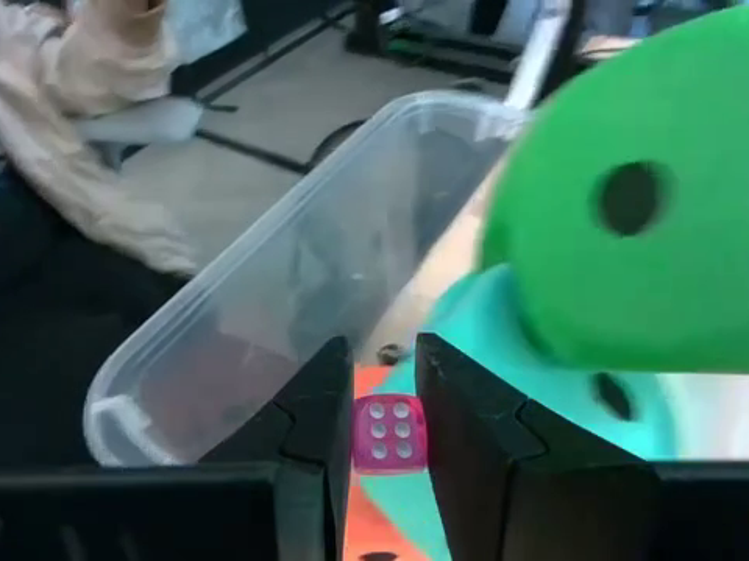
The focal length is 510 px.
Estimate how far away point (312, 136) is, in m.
2.060
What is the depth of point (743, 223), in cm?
9.8
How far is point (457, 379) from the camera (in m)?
0.082
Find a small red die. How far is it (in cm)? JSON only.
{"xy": [387, 423], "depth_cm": 9.2}
